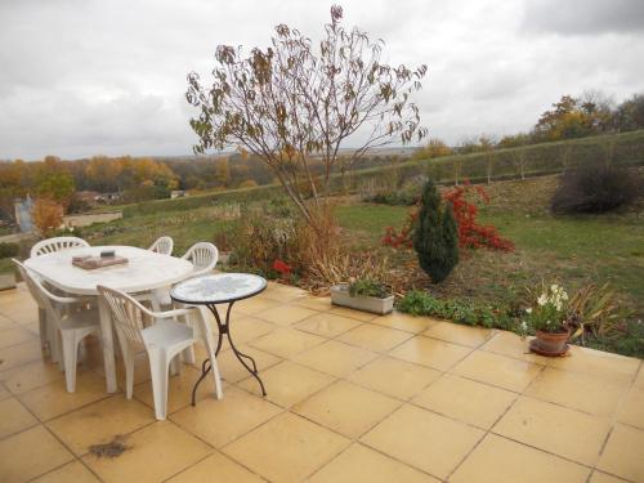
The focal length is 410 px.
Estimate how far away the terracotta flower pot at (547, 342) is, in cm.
293.6
